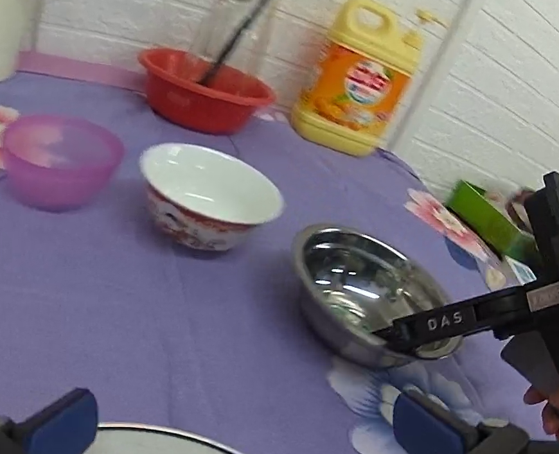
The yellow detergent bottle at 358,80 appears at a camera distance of 27 inches.
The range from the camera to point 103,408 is 9 inches.
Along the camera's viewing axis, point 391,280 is 15 inches out.
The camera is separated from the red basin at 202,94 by 21 inches.
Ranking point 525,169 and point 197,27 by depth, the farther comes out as point 525,169.
